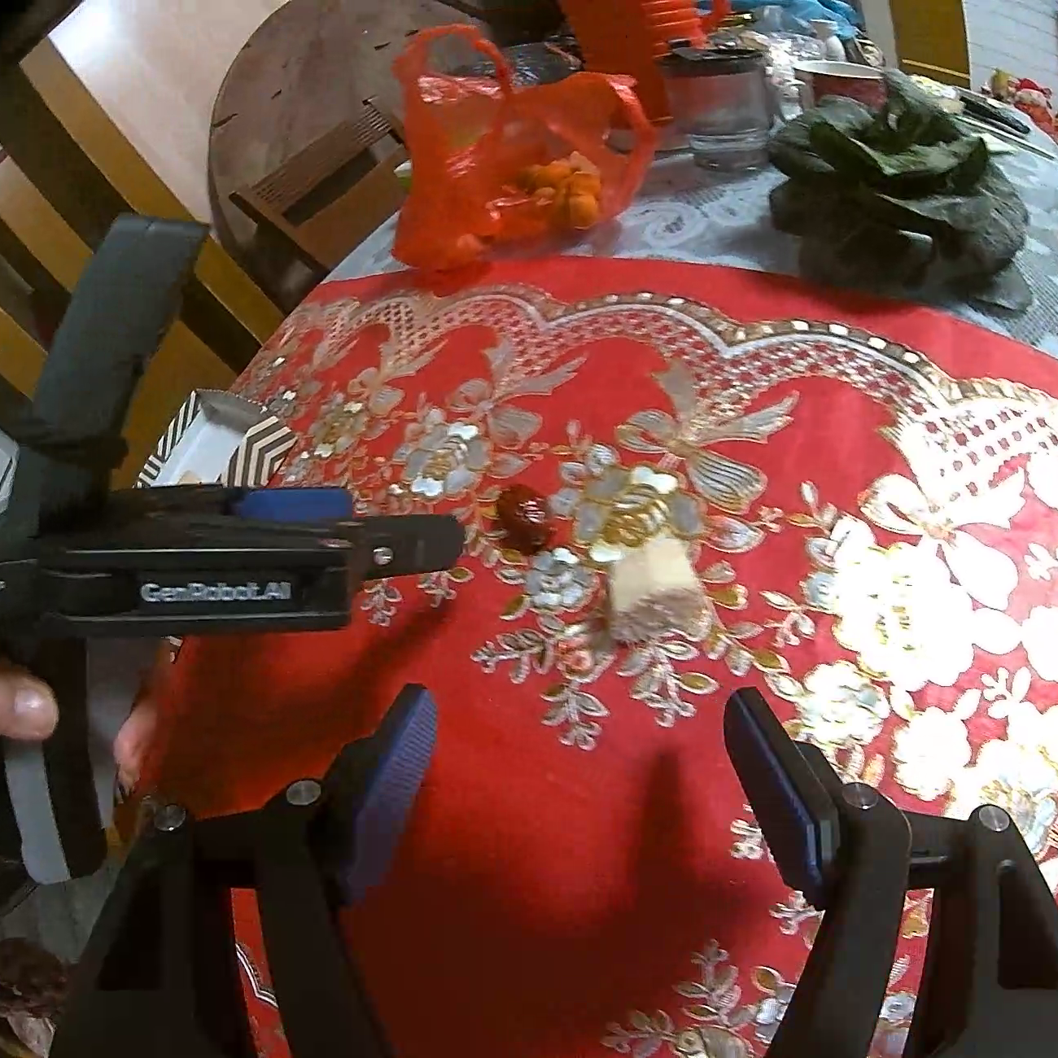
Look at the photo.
Query: In the real world, how wide is the chunk located at (657, 589), in millimeters? Number only.
Result: 29
Query: Which one is more distant from the lens: the chunk located at (657, 589) or the date located at (525, 517)?
Result: date
Query: Could you estimate how far the orange plastic bag located at (513, 155) is from the camera, in millimeters? Number only.
Result: 330
